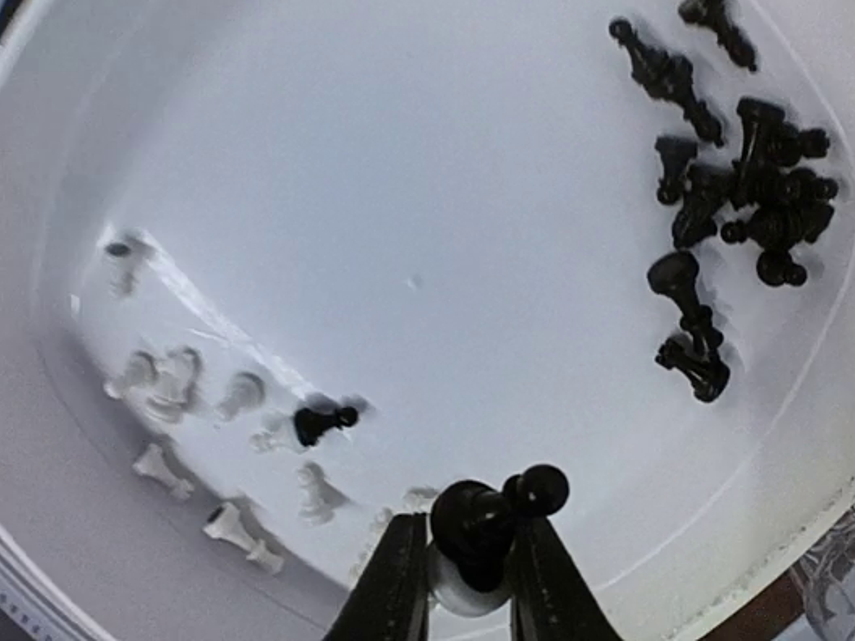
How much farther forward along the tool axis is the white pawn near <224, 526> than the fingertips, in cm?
7.4 centimetres from the fingertips.

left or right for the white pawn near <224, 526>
Left, that's it.

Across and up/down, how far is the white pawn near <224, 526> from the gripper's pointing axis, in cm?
Shift 10.5 centimetres left and 10.5 centimetres down.

